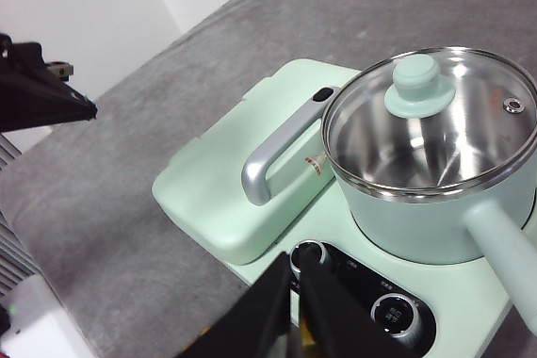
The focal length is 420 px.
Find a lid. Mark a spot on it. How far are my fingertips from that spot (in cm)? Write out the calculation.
Where the fingertips would meet: pixel (296, 265), depth ≈ 12.3 cm
Lid: pixel (434, 122), depth ≈ 29.3 cm
Forward = object depth − fingertip depth = 29.3 − 12.3 = 17.0 cm
Right of the fingertips ≈ 9.7 cm
Down from the fingertips ≈ -5.8 cm
Straight-line distance = √(forward² + right² + down²) = √(17.0² + 9.7² + (-5.8)²) = 20.4 cm
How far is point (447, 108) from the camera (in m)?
0.290
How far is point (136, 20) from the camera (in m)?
1.494
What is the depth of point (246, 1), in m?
0.956
